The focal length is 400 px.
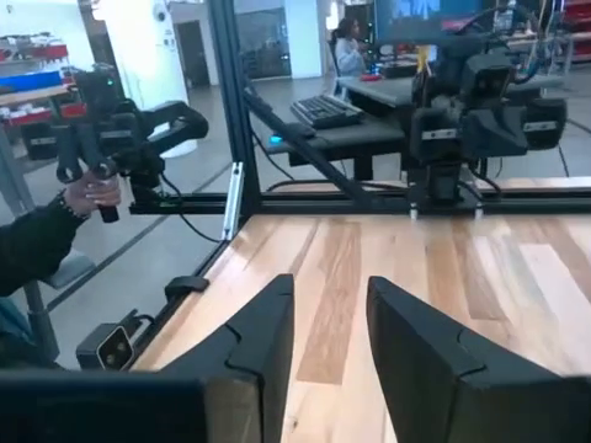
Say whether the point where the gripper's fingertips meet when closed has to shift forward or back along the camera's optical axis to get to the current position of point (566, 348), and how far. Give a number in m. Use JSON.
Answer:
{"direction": "forward", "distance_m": 0.283}

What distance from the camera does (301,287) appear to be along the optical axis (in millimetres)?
544

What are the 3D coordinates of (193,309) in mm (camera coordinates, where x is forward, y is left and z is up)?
(522, 133, -115)

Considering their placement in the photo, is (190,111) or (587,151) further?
(587,151)

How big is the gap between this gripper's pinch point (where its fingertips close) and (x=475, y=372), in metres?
0.053

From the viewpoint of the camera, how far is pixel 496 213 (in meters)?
0.679

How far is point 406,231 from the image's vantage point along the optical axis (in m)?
0.657

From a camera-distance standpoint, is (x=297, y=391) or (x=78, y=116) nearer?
(x=297, y=391)

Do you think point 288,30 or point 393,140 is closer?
point 393,140

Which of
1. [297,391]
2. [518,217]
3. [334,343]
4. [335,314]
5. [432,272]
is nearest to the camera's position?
[297,391]

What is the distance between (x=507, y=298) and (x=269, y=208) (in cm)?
45.3

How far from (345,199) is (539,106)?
1.208 feet

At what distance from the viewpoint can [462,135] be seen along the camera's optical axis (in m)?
0.506

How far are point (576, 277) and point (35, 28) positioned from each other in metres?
5.031

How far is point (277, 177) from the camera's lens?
93.4 cm

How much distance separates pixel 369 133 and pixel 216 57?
49.6 cm

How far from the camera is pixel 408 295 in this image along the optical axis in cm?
9.3

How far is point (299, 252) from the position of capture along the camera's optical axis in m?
0.632

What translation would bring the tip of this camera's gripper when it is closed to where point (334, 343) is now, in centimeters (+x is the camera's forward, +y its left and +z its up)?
(32.6, -3.2, -11.4)

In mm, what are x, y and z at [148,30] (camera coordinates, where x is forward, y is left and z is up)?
(3983, 1469, 1910)

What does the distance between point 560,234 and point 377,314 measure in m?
0.624

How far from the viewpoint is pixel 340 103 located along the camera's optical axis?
4.125 ft

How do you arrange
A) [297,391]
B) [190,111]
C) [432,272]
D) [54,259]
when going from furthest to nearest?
[190,111], [54,259], [432,272], [297,391]

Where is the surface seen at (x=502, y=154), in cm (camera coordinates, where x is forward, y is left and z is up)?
(46.6, -24.1, 7.8)

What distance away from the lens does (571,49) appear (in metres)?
5.087

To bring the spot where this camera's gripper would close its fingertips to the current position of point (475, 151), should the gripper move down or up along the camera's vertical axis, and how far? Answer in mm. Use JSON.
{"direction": "up", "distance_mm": 105}

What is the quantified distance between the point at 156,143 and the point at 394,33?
2.766ft
